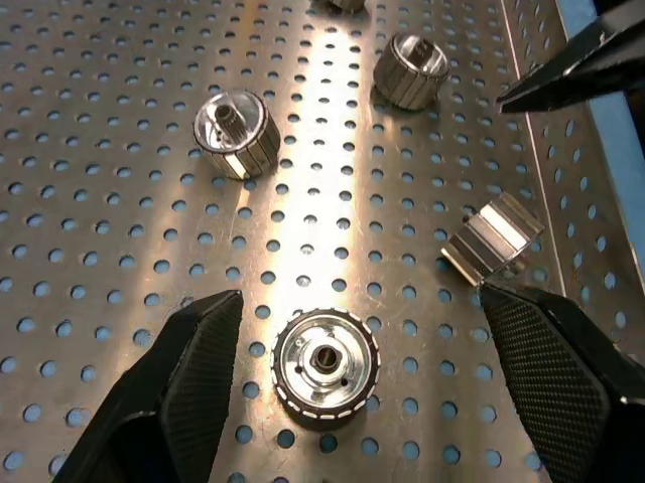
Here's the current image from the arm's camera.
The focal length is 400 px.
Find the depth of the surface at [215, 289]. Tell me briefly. Roughly 6.5 inches.
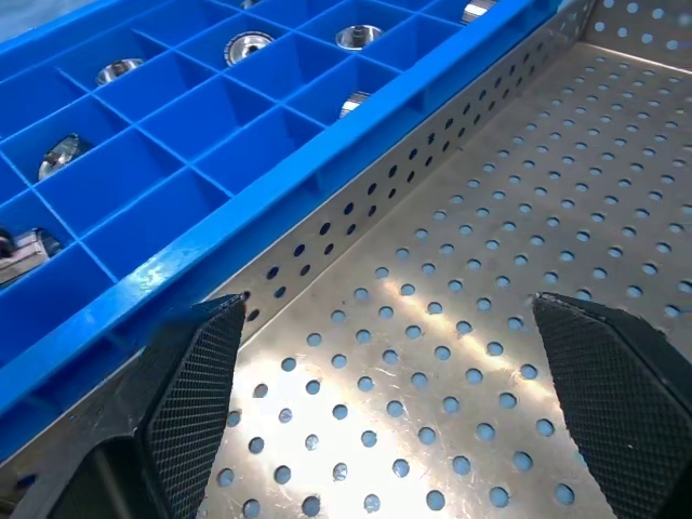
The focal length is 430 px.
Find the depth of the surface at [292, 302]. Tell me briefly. Roughly 8.5 inches.
